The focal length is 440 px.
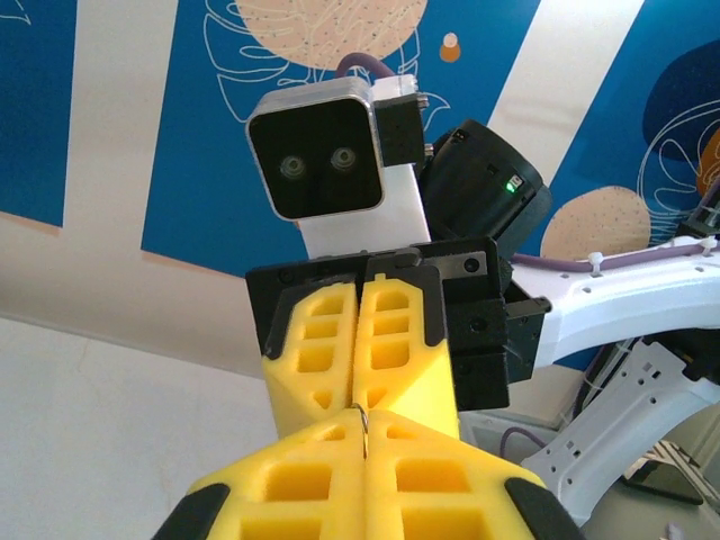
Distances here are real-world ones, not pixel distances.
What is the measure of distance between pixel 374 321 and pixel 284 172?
0.07 m

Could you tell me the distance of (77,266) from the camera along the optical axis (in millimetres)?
662

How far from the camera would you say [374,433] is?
79 millimetres

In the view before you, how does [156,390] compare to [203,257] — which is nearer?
[156,390]

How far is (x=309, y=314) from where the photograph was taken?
0.14 m

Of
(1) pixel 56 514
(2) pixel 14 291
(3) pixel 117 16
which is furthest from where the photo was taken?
(2) pixel 14 291

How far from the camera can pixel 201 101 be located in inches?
22.54

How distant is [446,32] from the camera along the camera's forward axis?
54.9cm

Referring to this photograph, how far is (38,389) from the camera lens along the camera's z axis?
1.765 ft

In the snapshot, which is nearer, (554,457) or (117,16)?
(554,457)

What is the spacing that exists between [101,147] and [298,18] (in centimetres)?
31.3

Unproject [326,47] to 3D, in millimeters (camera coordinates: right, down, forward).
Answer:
(-43, -277, 551)

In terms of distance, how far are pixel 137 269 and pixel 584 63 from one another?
69.2 cm

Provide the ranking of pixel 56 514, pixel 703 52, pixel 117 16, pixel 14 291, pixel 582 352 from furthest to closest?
pixel 582 352, pixel 14 291, pixel 703 52, pixel 117 16, pixel 56 514

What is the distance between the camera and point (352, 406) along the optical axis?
0.337 ft

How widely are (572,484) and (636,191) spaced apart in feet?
1.45

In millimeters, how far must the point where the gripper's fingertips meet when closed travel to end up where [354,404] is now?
10

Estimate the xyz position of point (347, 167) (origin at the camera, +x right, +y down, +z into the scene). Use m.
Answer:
(-0.005, -0.037, 0.160)

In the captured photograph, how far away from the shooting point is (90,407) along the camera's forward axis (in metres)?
0.54

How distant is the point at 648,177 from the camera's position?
2.097ft

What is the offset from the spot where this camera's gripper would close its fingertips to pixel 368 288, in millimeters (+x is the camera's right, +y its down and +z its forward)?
(1, -29, 52)

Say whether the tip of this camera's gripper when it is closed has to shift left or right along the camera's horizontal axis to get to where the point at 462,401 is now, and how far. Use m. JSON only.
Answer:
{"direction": "right", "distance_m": 0.040}

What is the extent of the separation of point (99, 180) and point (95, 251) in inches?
4.37

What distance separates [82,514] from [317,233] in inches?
17.42

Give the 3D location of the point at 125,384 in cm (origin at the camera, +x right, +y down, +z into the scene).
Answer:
(-31.5, 15.4, 58.8)

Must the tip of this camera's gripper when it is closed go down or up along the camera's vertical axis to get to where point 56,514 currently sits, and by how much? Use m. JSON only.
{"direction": "down", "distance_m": 0.203}
